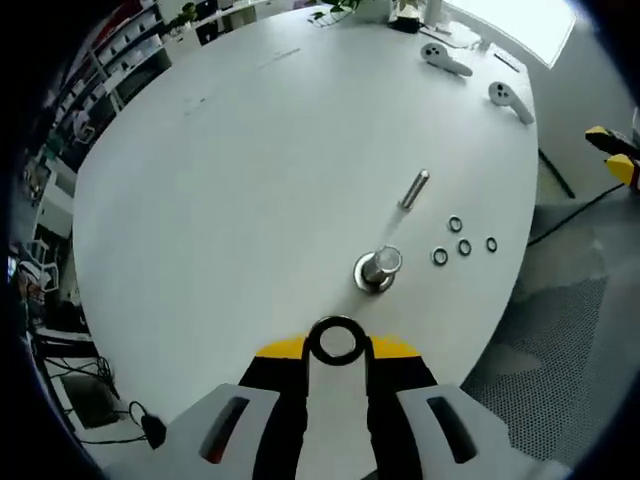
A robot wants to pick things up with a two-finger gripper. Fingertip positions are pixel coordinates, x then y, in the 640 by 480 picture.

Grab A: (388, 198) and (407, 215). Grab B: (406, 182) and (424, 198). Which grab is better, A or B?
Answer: B

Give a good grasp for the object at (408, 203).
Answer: [[410, 170], [415, 217]]

